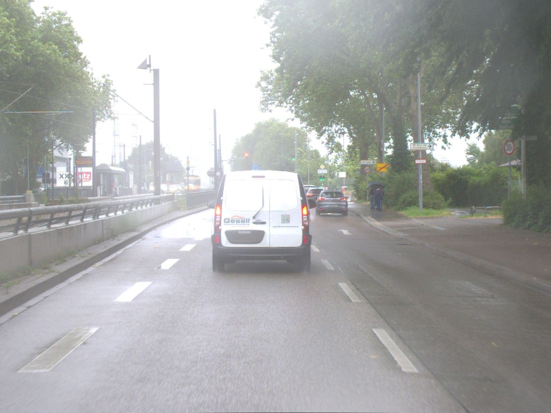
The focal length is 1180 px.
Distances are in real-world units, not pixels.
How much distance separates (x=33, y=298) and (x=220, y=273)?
5.37 meters

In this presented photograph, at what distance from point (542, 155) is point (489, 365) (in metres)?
31.0

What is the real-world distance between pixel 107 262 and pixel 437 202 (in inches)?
1650

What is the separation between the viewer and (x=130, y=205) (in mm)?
34509

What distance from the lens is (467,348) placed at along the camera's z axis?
11184 millimetres

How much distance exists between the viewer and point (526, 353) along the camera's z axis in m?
11.1

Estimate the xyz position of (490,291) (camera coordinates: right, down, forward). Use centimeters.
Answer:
(321, 127, 1763)

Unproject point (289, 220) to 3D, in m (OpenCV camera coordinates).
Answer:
(0.24, 0.23, 19.73)

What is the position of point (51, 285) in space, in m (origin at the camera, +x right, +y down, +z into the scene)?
(-3.17, 1.11, 16.74)

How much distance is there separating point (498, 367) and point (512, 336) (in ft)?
7.44

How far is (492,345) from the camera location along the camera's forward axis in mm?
11394

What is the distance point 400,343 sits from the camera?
11401 mm

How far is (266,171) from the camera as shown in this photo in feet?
65.2

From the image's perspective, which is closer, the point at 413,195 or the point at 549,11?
the point at 549,11

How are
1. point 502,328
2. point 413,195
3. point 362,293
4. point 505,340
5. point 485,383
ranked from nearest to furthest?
1. point 485,383
2. point 505,340
3. point 502,328
4. point 362,293
5. point 413,195

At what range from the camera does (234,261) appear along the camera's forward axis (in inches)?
790

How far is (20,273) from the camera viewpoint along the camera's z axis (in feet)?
55.1

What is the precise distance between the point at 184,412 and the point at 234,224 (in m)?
11.8

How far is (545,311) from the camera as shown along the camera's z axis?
14.9 meters

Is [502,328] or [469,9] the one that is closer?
[502,328]

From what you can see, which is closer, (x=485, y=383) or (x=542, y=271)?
(x=485, y=383)

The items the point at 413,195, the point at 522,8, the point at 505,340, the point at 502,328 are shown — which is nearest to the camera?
the point at 505,340

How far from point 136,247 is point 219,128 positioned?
9688 mm
